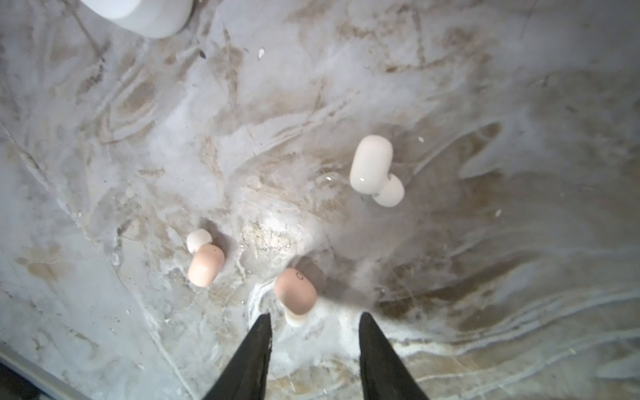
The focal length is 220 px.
**Question:** which is nearer, the spot at pixel 295,31 or the spot at pixel 127,233
Reply in plain English.
**Answer:** Going with the spot at pixel 295,31.

**Question:** Compute the depth of the spot at pixel 169,347 in camera coordinates. Reply in plain English.
**Answer:** About 0.149 m from the camera.

**Question:** Does the spot at pixel 540,102 fall at a range of less than 0.19 m from the camera? True or false?
**Answer:** true

**Question:** What distance separates the spot at pixel 483,221 from the camera? Reply in plain English.
**Answer:** 0.089 m or so.

**Question:** Find the depth of the spot at pixel 309,247. Reply in plain English.
**Answer:** That's 0.110 m.

**Question:** Kindly provide the distance between the spot at pixel 540,102 and the spot at pixel 295,31. Reply in plain English.
**Answer:** Best guess: 0.095 m.

